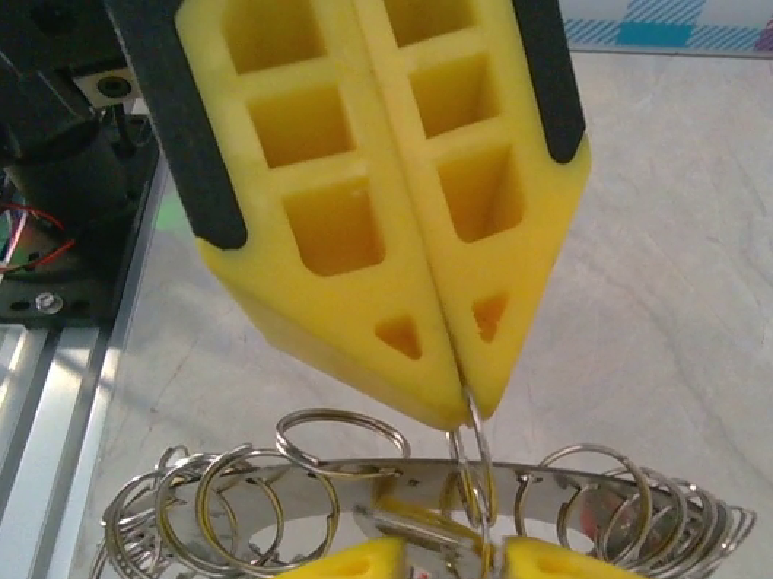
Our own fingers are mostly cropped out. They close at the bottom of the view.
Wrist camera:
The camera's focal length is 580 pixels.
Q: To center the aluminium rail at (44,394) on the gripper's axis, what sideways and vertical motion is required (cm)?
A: 23.4 left / 9.4 down
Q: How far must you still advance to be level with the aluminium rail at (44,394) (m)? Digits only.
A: 0.214
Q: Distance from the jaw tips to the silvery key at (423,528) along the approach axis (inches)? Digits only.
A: 0.5
